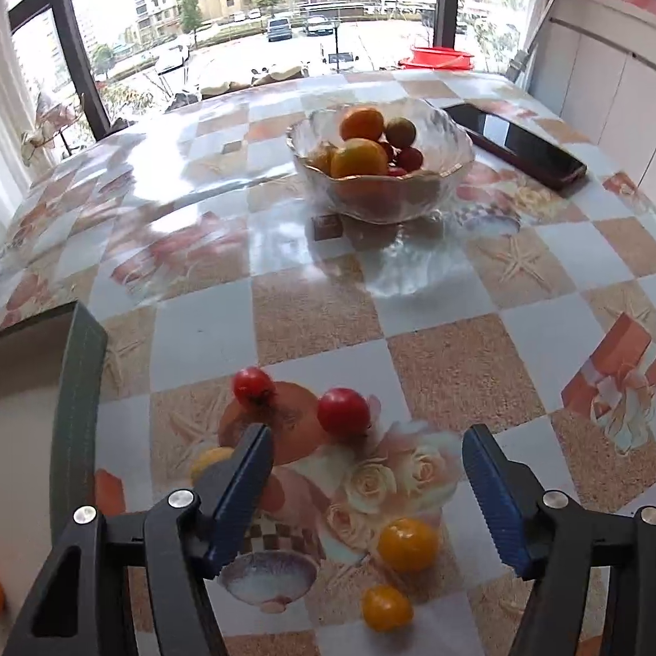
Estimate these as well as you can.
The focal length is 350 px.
> What's the grasp width for the red tomato at (342, 412)? Use a full sentence.
The span of the red tomato at (342, 412) from edge to edge is 2.1 centimetres.
> What's the straight distance from the small red fruit at (409, 159) over to the red tomato at (342, 412)? Use a full sentence.
The estimated distance from the red tomato at (342, 412) to the small red fruit at (409, 159) is 19.6 centimetres.
> Give me the depth of the small red fruit at (409, 159). Use a full sentence.
The range from the camera to the small red fruit at (409, 159) is 24.0 centimetres.
> Now determine: the big orange at (358, 156) or the red tomato at (342, 412), which is farther from the camera? Use a full sentence.
Of the big orange at (358, 156) and the red tomato at (342, 412), the camera is farther from the big orange.
